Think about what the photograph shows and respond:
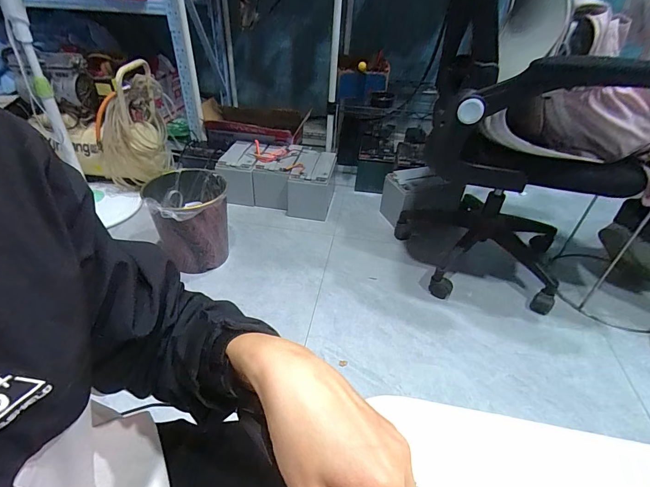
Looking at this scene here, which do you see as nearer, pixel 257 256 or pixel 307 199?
pixel 257 256

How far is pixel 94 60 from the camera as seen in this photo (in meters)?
1.506

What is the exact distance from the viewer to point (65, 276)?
202 mm

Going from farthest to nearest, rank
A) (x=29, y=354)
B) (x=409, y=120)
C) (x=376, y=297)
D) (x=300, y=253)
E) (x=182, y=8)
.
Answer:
1. (x=409, y=120)
2. (x=182, y=8)
3. (x=300, y=253)
4. (x=376, y=297)
5. (x=29, y=354)

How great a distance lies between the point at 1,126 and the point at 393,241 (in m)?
1.207

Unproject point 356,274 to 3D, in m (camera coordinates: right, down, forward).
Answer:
(0.101, 0.104, 1.150)

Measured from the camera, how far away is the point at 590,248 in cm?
131.7

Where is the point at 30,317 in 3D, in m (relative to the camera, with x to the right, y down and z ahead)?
(-0.162, 0.041, 0.183)

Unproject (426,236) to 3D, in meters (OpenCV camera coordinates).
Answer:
(0.354, -0.022, 1.271)

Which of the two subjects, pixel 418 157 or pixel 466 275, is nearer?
pixel 466 275

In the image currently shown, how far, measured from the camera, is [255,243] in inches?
50.07

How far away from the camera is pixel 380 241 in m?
1.311

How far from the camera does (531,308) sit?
106.4 cm

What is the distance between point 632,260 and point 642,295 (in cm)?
11.0

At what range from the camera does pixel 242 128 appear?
149.6cm

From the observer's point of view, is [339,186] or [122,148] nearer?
[122,148]

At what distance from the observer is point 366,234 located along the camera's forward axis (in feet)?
4.394

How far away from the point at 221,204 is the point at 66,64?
85.4 cm

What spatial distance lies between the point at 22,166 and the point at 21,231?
0.038m

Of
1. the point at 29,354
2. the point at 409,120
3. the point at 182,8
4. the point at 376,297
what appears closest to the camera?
the point at 29,354

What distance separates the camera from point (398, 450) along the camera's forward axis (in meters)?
0.190

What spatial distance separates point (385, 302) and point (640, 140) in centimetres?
67.8

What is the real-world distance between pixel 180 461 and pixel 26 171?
1.113ft
